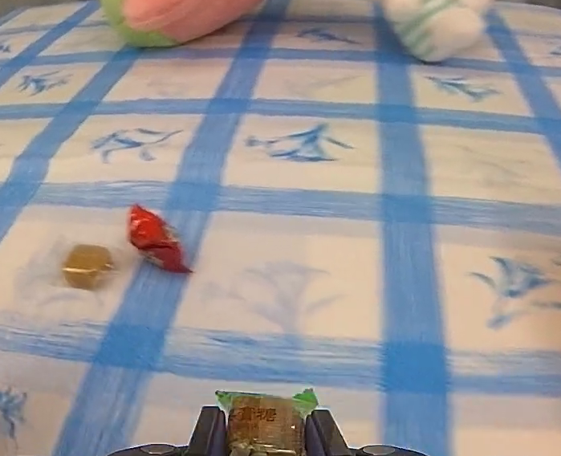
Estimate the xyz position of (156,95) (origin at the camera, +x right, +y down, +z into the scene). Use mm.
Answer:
(-93, -100, 442)

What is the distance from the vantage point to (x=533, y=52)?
0.52 m

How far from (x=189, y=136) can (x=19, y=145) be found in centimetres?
12.4

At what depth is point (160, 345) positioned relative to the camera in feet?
0.82

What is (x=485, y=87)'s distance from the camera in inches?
17.55

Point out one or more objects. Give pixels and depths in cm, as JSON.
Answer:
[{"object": "green sweet", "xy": [265, 432], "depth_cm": 12.6}, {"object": "table", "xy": [428, 223], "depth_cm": 31.0}]

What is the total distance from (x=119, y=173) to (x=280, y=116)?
11.7 cm

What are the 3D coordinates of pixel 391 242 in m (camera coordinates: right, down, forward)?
(0.055, 0.007, 0.299)

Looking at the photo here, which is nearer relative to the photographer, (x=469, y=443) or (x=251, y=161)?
(x=469, y=443)

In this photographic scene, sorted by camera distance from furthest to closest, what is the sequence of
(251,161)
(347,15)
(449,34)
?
(347,15)
(449,34)
(251,161)

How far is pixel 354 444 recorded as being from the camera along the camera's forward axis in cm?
20.8

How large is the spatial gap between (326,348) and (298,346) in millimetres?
12

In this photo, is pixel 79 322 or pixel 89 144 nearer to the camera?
pixel 79 322

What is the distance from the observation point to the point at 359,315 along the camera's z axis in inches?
10.24

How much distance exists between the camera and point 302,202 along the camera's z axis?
32.6 cm

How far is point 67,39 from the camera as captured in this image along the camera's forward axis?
1.882 feet

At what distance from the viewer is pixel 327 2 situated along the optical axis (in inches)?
24.80

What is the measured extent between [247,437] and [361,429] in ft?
0.33
